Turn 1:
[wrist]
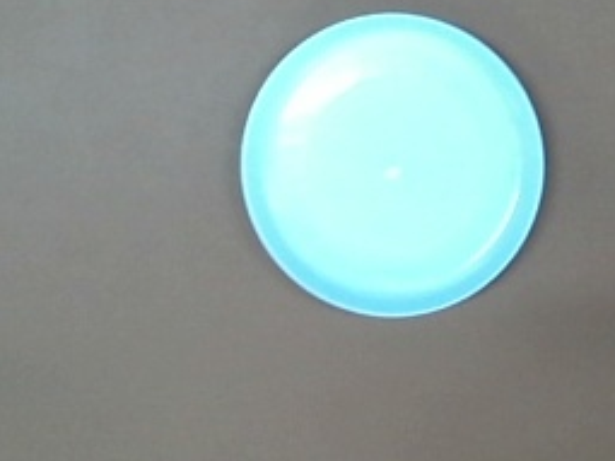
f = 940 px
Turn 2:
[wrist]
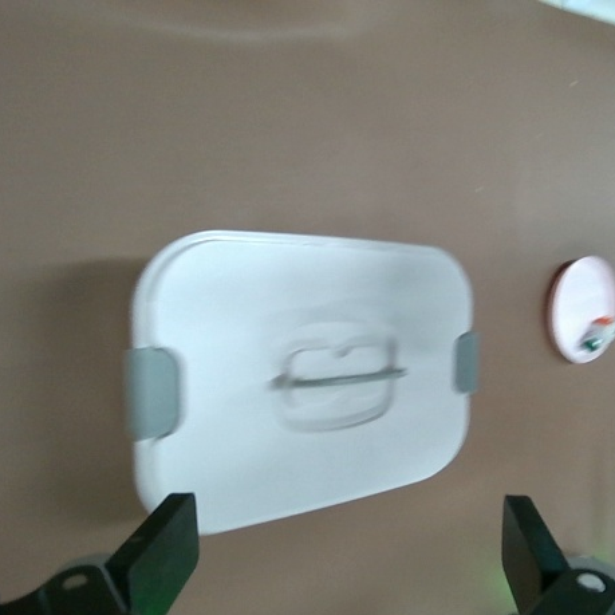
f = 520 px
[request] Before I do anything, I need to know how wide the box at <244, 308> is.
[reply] ~237 mm
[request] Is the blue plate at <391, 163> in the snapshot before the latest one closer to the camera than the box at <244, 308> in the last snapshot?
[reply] Nope
